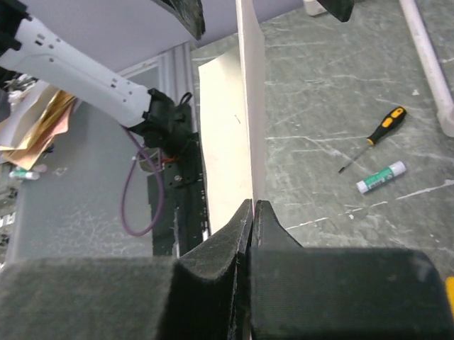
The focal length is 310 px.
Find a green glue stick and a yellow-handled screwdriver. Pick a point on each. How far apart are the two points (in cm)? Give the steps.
Green glue stick: pixel (394, 170), depth ≈ 50.2 cm
Yellow-handled screwdriver: pixel (394, 118), depth ≈ 52.8 cm
Difference across the image ≈ 8.9 cm
Depth difference = 52.8 - 50.2 = 2.6 cm
Straight-line distance = √(difference across the image² + depth difference²) = √(8.9² + 2.6²) = 9.3 cm
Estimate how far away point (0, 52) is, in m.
0.364
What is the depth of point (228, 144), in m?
0.206
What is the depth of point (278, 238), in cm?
9.5
